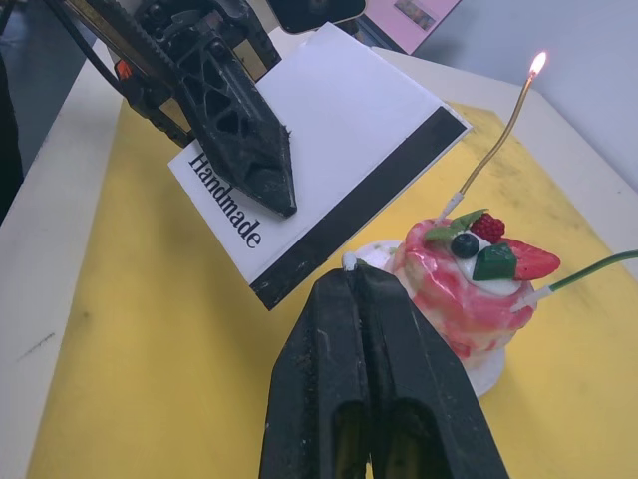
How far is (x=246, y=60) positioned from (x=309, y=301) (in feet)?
0.40

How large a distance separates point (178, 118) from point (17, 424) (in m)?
0.16

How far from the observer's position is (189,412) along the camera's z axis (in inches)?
7.30

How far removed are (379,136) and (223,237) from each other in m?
0.06

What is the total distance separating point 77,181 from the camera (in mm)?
277

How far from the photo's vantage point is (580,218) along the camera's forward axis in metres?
0.45

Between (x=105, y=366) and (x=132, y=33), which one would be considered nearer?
(x=132, y=33)

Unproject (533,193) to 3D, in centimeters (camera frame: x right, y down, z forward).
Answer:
(25.1, -4.9, 45.3)

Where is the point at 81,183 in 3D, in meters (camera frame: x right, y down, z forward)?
(-0.173, -0.037, 0.277)

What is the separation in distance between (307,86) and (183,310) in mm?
146

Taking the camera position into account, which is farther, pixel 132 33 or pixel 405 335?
pixel 132 33

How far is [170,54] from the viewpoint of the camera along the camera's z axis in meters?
0.15

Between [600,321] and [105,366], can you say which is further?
[600,321]

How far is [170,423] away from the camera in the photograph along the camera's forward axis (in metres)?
0.18

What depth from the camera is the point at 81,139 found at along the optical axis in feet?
1.01

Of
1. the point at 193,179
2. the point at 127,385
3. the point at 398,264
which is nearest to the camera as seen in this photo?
the point at 193,179

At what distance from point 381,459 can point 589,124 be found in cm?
83.2

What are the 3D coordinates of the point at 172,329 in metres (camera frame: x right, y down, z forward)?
(-0.081, 0.052, 0.211)

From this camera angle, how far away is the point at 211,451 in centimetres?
17.7

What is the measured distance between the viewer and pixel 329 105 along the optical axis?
0.438 ft

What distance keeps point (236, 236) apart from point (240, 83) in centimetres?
5.4

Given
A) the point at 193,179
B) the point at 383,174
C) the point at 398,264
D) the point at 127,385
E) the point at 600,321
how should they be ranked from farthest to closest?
the point at 600,321 > the point at 398,264 > the point at 127,385 > the point at 193,179 > the point at 383,174

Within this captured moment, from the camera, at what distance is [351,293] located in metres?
0.08
